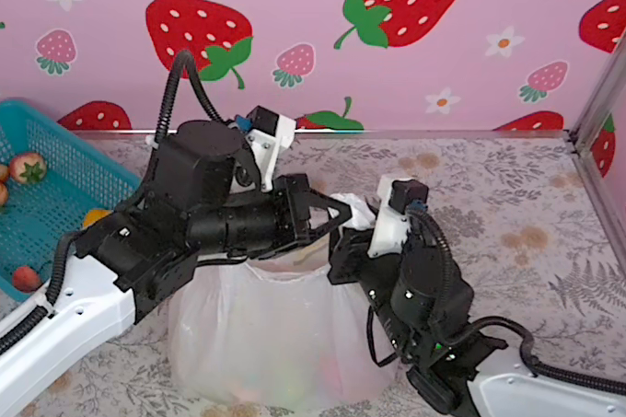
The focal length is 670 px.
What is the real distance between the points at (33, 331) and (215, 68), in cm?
77.0
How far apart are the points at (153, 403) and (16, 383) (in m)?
0.473
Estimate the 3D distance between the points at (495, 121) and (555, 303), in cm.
39.8
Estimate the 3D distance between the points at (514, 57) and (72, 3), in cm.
74.9
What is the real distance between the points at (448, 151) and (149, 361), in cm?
65.4
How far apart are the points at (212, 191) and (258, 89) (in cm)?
66.5
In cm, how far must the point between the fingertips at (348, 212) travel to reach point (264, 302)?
14.6
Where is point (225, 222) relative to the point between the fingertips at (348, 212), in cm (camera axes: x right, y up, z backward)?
-12.9, -0.8, 9.1
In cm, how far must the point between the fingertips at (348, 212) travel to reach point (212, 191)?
19.0
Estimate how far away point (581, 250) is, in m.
1.087
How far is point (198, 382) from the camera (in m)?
0.845
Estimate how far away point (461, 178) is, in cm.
118.7
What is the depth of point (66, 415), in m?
0.907
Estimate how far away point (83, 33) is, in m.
1.110
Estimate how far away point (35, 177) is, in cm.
114.1
